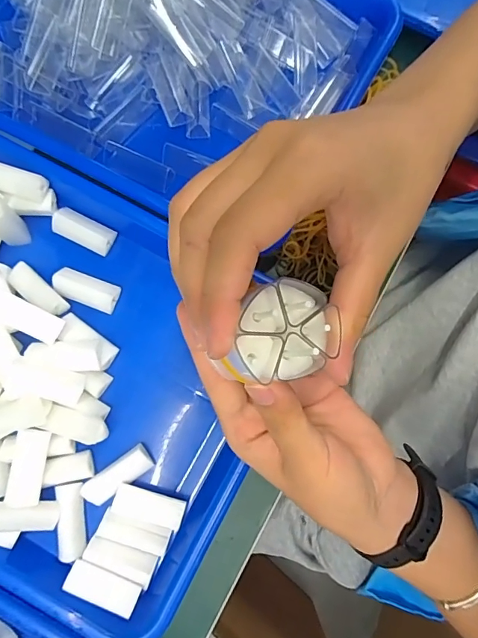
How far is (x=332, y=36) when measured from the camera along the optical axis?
0.348 m

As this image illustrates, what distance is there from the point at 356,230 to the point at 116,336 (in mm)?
208

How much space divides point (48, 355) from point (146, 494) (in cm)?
11.1

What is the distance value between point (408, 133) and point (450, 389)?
0.219 m

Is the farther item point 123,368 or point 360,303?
point 123,368

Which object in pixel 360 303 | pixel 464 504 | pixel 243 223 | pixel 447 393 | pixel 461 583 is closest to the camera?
pixel 243 223

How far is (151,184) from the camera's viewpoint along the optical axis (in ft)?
1.126

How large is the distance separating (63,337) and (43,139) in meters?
0.149

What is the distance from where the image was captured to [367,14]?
1.140 feet

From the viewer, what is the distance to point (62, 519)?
0.286m

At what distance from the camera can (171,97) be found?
0.343m

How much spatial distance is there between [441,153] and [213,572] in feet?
0.955

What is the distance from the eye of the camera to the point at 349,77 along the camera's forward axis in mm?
333

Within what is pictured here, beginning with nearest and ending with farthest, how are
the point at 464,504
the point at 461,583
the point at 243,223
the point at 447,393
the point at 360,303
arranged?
the point at 243,223
the point at 360,303
the point at 461,583
the point at 464,504
the point at 447,393

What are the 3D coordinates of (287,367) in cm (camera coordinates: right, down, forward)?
(1.9, 1.9, 16.9)

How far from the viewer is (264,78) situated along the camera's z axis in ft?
1.137

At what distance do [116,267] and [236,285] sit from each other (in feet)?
0.669

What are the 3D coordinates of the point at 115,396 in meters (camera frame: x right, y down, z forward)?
(-0.088, 0.055, 0.311)

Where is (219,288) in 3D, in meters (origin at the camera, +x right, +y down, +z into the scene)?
(-0.007, -0.010, 0.148)

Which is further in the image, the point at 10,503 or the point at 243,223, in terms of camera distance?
the point at 10,503

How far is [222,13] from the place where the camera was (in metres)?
0.330

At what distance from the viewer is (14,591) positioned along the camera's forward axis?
0.867ft

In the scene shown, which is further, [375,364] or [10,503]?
[375,364]
